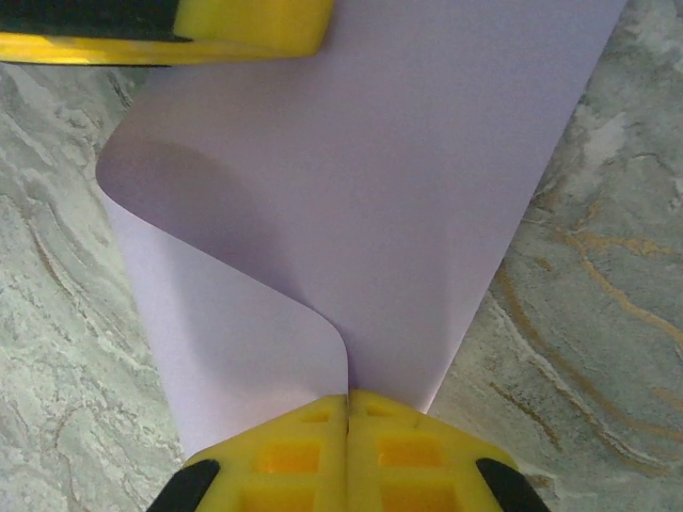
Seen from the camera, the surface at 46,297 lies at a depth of 129 mm.
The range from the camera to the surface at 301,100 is 94 mm.
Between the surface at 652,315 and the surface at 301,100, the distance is 83 mm.
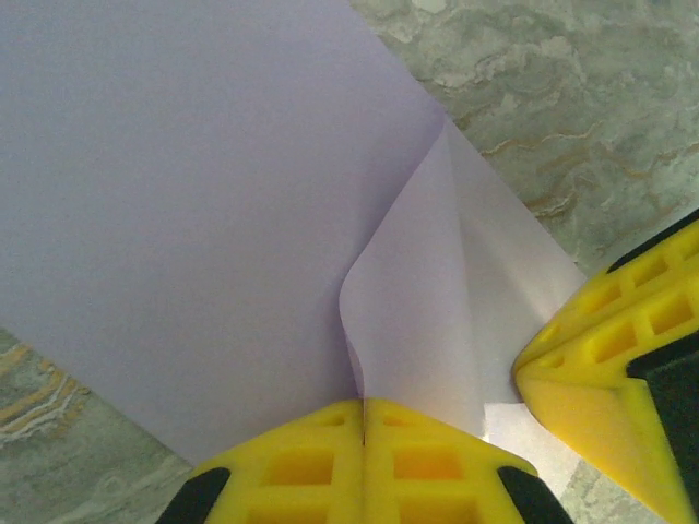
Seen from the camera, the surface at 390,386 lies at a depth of 99 mm.
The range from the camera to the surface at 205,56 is 89 mm.
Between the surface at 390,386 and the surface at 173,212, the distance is 61 mm.
